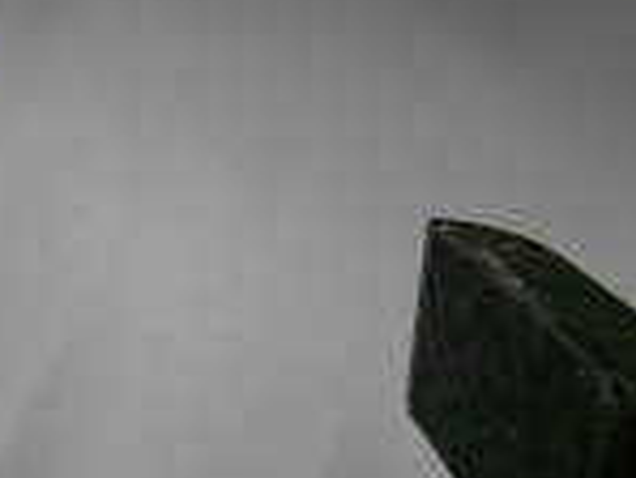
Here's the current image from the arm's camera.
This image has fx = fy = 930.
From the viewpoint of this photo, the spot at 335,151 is 8.6 in away.
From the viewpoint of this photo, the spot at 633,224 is 9.6 in away.
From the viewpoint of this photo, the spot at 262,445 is 7.0 in away.
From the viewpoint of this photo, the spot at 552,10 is 10.7 in away.
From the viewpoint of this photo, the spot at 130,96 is 7.9 in away.
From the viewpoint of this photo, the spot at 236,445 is 6.9 in away.
